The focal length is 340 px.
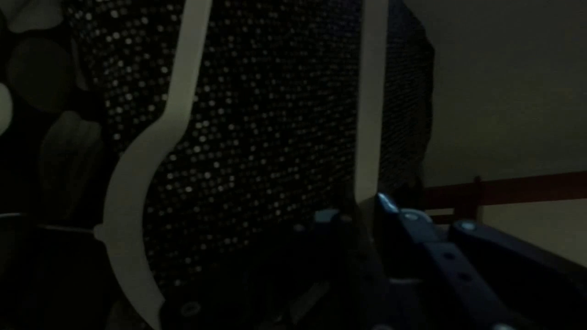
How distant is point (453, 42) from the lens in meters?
0.862

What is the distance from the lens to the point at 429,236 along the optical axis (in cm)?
11.4

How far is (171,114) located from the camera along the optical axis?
157mm

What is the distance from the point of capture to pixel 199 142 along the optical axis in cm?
16.1

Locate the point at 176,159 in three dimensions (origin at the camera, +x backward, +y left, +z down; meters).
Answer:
(-0.159, 0.057, -0.003)

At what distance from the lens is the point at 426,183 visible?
1153 millimetres

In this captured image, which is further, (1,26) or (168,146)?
(1,26)

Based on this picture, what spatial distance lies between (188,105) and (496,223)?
1.113 meters

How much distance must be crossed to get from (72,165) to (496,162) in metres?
1.082

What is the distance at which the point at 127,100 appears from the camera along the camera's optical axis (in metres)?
0.153

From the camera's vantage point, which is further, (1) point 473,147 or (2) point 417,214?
(1) point 473,147

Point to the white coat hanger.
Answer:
(128, 206)

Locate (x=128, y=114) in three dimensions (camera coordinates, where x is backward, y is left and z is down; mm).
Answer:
(-154, 77, -24)

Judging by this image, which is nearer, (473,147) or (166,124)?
(166,124)

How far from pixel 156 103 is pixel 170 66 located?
18 mm

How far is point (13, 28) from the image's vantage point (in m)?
0.241

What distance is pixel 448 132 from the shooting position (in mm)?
1013

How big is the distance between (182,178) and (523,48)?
3.060 ft
